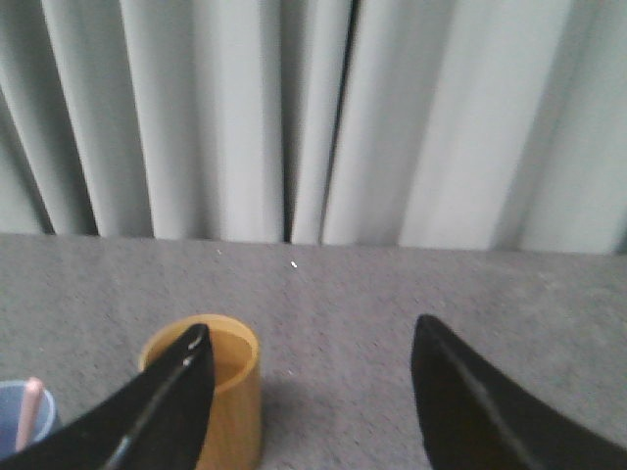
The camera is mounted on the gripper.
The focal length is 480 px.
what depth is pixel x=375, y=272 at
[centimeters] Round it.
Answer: 64 cm
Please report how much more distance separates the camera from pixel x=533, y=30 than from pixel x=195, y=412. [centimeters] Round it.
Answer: 43 cm
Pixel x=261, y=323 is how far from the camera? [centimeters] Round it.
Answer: 55 cm
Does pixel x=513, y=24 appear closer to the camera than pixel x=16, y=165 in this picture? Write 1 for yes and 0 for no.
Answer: 1
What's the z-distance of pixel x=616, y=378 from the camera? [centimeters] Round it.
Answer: 50 cm
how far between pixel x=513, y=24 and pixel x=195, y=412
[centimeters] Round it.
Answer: 56 cm
